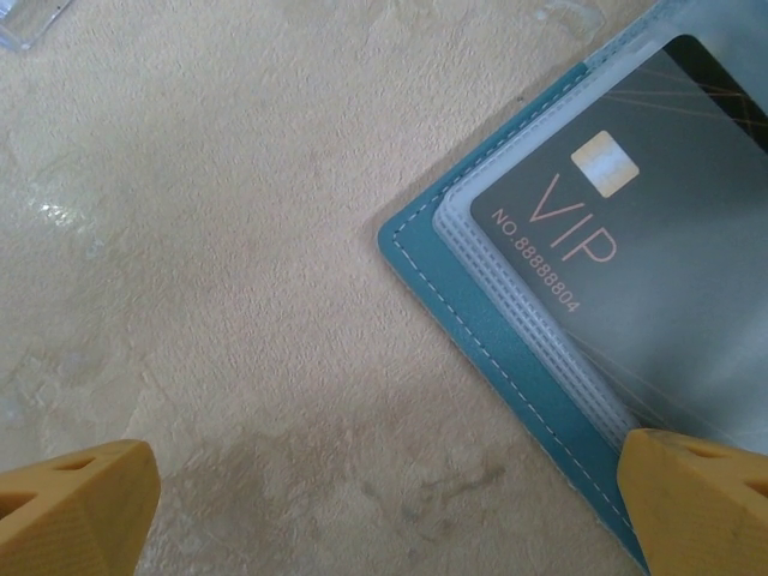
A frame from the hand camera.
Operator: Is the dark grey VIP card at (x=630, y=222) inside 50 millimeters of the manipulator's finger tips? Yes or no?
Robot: No.
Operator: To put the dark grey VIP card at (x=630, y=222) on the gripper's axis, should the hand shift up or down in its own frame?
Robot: Up.
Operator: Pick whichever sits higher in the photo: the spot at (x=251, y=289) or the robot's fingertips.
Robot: The spot at (x=251, y=289).
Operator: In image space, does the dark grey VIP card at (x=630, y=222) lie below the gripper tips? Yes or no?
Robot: No.
